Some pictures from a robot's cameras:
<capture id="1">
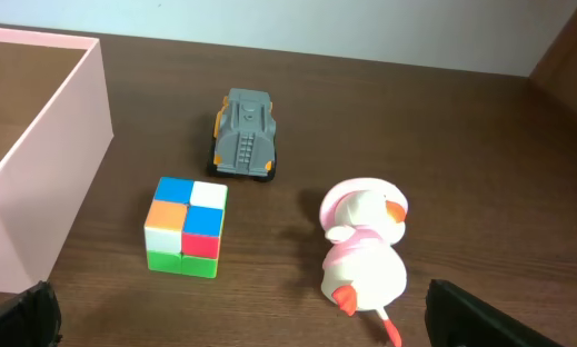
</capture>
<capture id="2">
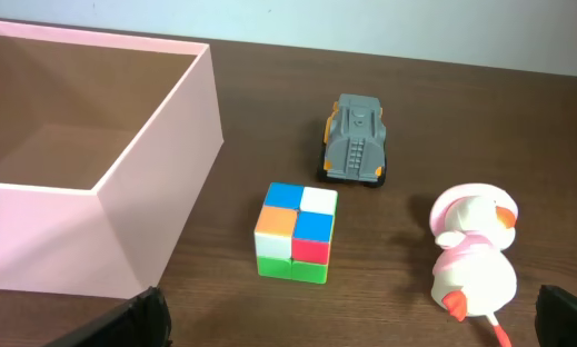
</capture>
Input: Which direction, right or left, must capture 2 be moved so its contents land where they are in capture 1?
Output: left
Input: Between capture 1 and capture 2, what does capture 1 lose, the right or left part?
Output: left
